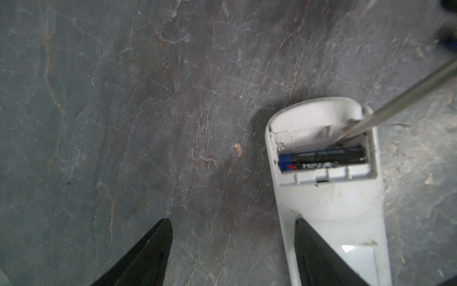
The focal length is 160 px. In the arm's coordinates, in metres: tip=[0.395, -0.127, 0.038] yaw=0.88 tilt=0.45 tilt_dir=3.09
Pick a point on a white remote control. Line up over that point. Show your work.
White remote control: at (331, 198)
Where the gripper would land: (240, 204)
Gap right in the picture ≈ 0.055 m
Gap up in the picture ≈ 0.021 m
Picture right, in the arm's axes = (cos(yaw), sin(yaw)) = (cos(0.88), sin(0.88)) = (0.637, 0.771)
Picture up, in the arm's axes = (-sin(yaw), cos(yaw)) = (-0.771, 0.637)
Move = gap right × picture right + gap up × picture up = 0.055 × (0.637, 0.771) + 0.021 × (-0.771, 0.637) = (0.019, 0.056) m
Goal = tip + move = (0.395, -0.127) + (0.019, 0.056) = (0.414, -0.071) m
Length of the move = √(0.019² + 0.056²) = 0.059 m
Already lined up (within 0.02 m)? 0.059 ≥ 0.02, so no
